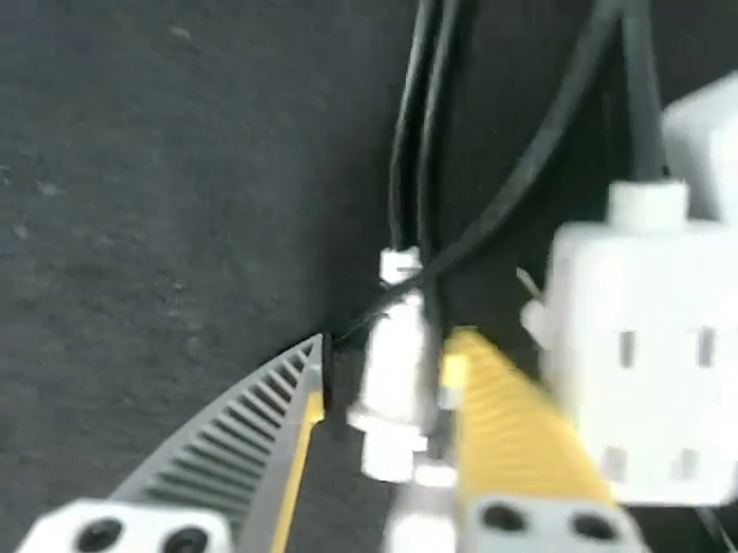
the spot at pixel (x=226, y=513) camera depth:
0.078 m
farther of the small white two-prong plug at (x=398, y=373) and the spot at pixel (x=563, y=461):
the small white two-prong plug at (x=398, y=373)
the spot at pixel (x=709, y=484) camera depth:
0.090 m
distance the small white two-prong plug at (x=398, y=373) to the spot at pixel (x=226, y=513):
0.048 m
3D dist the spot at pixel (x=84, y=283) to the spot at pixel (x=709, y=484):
0.122 m
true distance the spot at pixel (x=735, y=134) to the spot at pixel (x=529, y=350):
0.057 m
